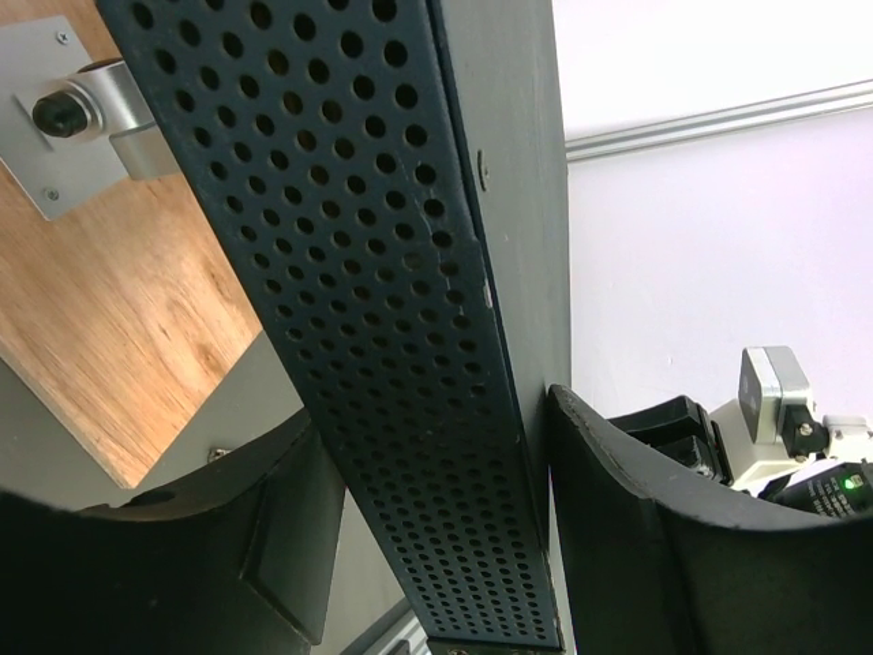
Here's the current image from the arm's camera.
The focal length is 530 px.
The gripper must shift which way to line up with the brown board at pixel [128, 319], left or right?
left

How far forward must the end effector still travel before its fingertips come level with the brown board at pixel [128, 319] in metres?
about 0.158 meters

